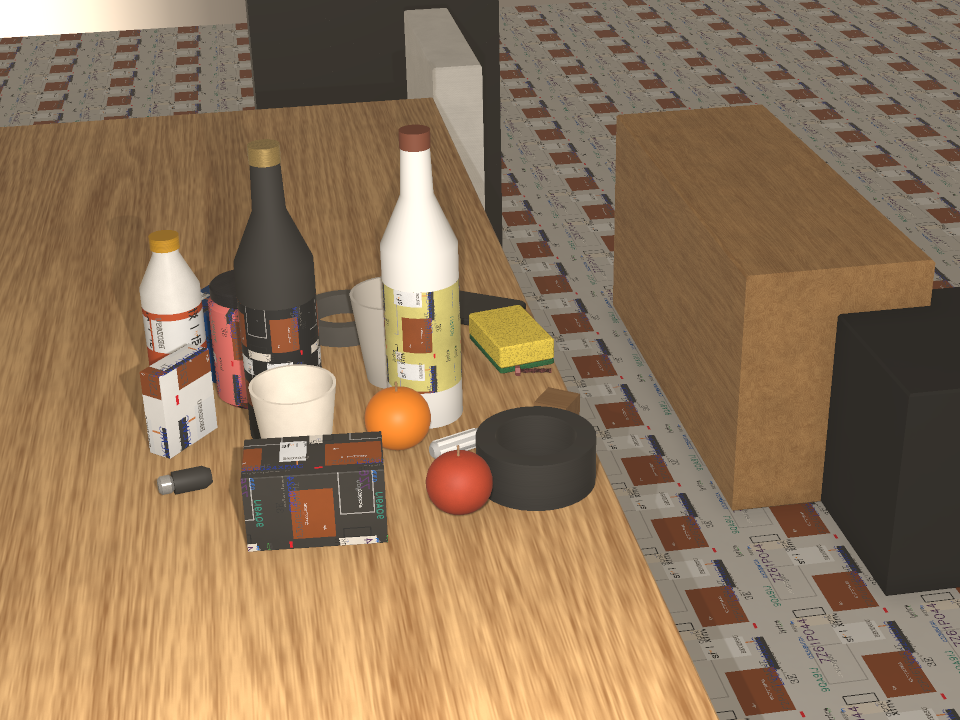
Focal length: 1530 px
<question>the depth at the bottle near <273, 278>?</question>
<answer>1.43 meters.</answer>
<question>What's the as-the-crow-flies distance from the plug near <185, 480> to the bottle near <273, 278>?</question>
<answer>0.21 meters.</answer>
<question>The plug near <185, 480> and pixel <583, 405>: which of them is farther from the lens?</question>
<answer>Pixel <583, 405>.</answer>
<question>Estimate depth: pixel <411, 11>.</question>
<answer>3.18 meters.</answer>
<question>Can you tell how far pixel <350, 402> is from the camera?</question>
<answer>1.60 meters.</answer>
